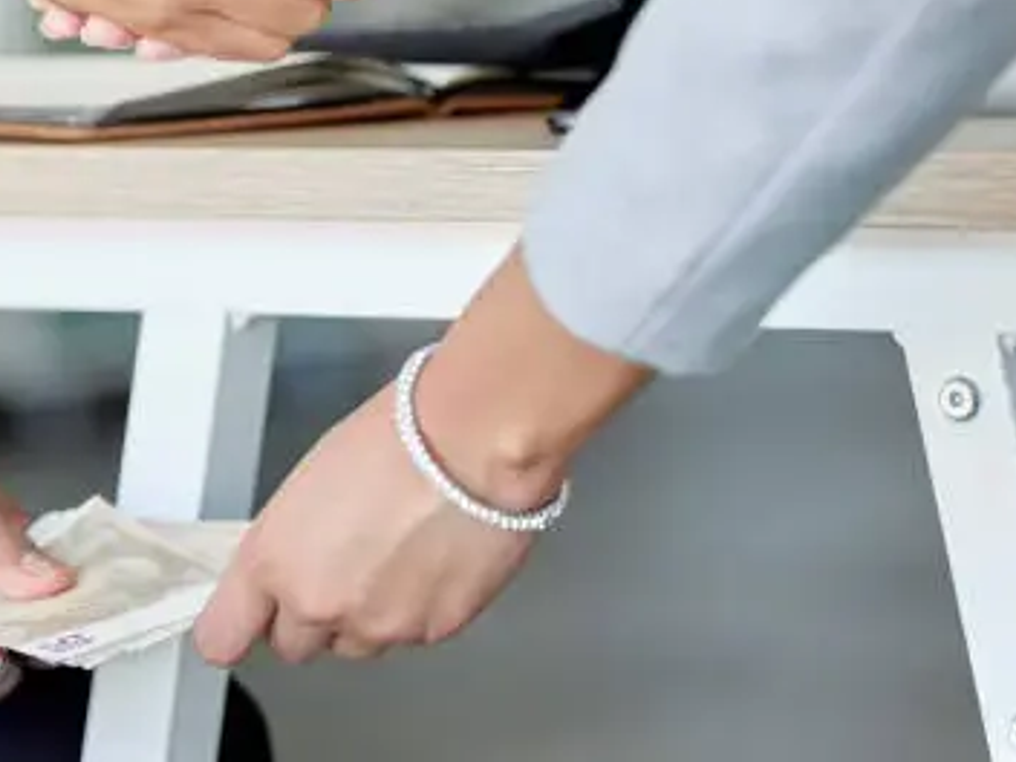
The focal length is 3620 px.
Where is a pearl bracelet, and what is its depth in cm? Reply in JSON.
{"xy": [445, 477], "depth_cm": 114.4}
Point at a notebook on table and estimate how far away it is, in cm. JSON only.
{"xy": [232, 90], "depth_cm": 135.3}
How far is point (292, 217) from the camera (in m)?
1.215
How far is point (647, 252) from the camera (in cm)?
104.1
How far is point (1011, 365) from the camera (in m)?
1.185
